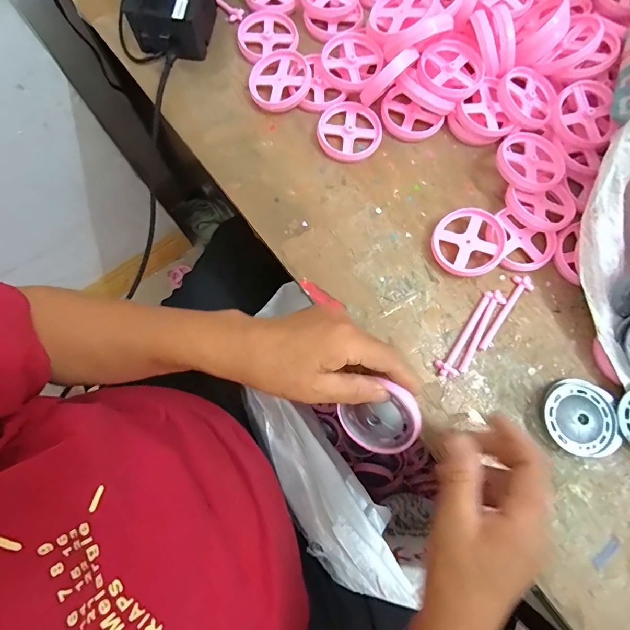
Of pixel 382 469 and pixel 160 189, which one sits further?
pixel 160 189

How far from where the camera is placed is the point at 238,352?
0.765ft

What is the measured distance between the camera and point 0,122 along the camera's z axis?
0.521 meters

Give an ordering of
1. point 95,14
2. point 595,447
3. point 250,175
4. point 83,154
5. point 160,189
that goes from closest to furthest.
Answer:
point 595,447
point 250,175
point 95,14
point 83,154
point 160,189

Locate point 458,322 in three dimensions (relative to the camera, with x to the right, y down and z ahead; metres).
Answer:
(0.131, 0.006, 0.335)

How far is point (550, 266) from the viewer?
35.4 cm

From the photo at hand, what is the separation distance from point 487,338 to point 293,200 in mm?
223

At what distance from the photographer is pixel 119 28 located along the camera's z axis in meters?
0.400

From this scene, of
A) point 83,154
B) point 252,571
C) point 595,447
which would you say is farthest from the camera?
point 83,154

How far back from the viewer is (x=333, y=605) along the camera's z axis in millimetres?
397

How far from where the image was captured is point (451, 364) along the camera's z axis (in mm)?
322

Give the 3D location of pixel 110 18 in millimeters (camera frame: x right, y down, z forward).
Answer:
(-224, -325, 403)

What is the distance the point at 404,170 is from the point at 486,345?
18.9 cm

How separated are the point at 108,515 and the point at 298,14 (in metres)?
0.514

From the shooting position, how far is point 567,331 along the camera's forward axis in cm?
33.9

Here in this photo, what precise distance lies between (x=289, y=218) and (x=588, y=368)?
30.8 cm

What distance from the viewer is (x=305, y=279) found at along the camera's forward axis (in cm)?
34.2

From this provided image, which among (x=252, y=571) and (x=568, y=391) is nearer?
(x=252, y=571)

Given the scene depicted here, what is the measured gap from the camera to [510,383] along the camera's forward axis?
326 millimetres

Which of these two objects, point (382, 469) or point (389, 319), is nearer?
point (389, 319)

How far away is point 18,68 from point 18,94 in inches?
1.54

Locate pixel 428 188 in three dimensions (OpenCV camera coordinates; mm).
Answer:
(113, -127, 368)

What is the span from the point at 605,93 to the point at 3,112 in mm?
737
